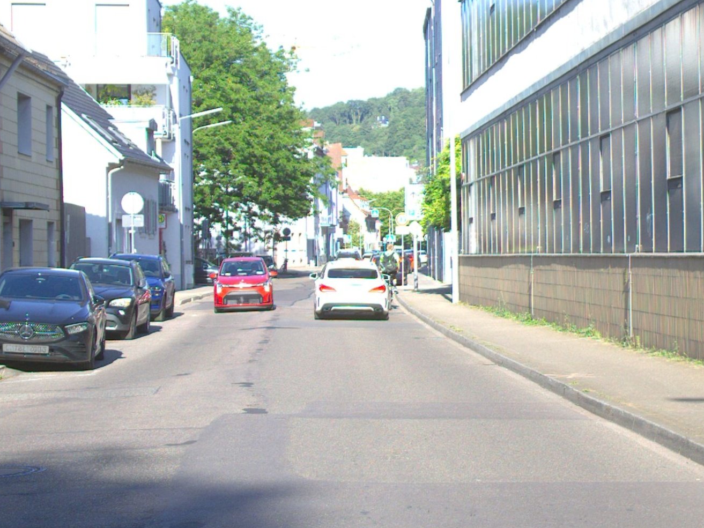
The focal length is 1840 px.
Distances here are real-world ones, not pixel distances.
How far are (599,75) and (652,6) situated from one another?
4.64 metres

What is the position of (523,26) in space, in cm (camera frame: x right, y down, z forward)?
(386, -532, 4143)

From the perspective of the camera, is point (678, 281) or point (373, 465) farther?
point (678, 281)

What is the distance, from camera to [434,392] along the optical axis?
21.5 meters

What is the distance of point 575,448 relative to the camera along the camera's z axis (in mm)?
15144

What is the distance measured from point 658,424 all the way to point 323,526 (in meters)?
6.25

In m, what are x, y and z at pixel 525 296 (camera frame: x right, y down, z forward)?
(3.83, 0.72, 40.56)

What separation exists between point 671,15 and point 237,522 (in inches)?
621

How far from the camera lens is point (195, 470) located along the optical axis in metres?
13.4

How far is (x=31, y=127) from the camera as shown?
1710 inches

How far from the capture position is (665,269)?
991 inches

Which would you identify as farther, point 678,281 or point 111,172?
point 111,172

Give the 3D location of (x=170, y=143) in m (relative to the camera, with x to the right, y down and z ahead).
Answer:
(-6.82, -4.50, 69.18)

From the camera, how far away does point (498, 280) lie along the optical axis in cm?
4554

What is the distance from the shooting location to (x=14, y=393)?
2252 centimetres

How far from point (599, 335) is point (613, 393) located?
1084 cm

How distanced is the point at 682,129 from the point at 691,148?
0.33 metres

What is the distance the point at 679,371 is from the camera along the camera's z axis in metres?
22.4

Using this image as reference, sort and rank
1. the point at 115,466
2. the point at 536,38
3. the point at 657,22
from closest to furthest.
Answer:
the point at 115,466
the point at 657,22
the point at 536,38

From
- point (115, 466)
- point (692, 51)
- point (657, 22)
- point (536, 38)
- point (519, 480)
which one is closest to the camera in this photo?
point (519, 480)

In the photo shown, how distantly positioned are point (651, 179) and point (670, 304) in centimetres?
238

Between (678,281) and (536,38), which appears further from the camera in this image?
(536,38)

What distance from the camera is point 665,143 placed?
25662 mm
